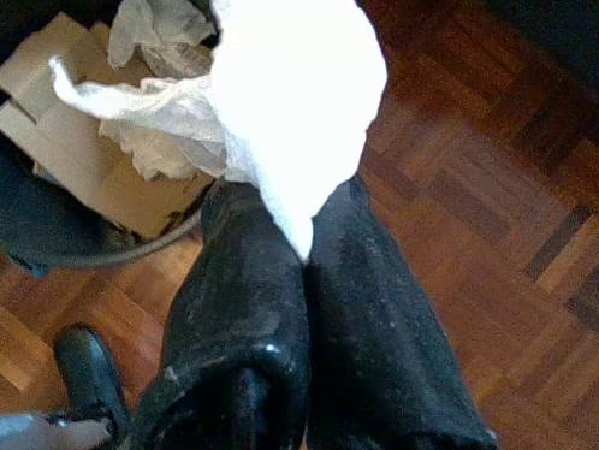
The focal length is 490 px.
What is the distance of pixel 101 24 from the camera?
0.49 m

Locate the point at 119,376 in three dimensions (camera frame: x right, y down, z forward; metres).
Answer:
(-0.248, 0.208, 0.659)

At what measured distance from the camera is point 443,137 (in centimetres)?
67.7

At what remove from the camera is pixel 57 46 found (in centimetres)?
46.5

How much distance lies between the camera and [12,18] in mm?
441

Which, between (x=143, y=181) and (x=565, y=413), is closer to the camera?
(x=143, y=181)

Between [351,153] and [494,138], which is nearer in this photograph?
[351,153]

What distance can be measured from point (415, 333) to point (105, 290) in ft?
2.20

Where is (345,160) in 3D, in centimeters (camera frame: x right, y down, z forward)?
(0.7, -1.0, 7.4)

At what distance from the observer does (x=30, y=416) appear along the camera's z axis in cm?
43.8

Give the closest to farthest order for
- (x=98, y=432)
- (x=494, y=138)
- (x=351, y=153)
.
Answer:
(x=351, y=153) → (x=98, y=432) → (x=494, y=138)

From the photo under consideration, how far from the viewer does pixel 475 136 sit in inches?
26.69

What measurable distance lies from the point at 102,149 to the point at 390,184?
37.5cm

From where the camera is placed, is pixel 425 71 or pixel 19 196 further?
pixel 425 71

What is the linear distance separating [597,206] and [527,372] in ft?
0.82

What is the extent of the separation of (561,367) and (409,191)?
324 millimetres

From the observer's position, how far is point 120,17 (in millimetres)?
478

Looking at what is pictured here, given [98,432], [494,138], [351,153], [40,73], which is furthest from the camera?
[494,138]

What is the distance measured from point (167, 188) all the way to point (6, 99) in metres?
0.18

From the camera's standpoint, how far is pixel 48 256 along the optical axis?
37.2 cm

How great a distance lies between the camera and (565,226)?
27.05 inches

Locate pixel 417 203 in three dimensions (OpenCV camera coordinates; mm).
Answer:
(162, -29, 677)

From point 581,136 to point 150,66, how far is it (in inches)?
22.58
